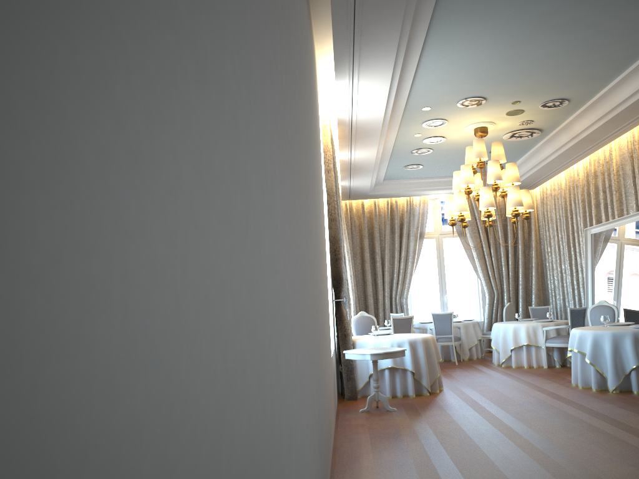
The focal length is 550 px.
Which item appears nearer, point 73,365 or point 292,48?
point 73,365

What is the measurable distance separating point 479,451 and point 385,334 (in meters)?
4.10

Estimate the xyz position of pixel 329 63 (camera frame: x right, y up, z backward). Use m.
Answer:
(0.14, 2.34, -7.37)

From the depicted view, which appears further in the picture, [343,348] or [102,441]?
[343,348]

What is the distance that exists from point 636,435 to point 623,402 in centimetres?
173

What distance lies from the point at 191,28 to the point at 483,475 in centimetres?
434

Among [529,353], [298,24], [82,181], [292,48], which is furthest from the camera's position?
[529,353]

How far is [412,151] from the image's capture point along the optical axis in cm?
1098

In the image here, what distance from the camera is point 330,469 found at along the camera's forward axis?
4609mm

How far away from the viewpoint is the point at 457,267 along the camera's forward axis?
68.8ft

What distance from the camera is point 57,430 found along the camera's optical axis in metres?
0.40

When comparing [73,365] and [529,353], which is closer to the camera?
[73,365]

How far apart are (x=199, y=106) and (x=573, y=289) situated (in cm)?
1299

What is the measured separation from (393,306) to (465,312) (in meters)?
7.69

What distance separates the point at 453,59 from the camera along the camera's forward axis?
22.5ft

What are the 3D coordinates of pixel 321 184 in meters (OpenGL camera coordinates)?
(0.02, 0.60, -6.04)

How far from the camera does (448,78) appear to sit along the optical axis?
294 inches

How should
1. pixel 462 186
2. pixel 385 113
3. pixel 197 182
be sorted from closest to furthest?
pixel 197 182 → pixel 385 113 → pixel 462 186

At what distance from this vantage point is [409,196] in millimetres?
14263

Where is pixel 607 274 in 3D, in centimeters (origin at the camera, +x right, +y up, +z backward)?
(526, -63, -1011)

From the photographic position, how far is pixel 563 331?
10575mm

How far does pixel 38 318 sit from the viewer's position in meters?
0.38

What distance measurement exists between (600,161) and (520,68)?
4586 mm
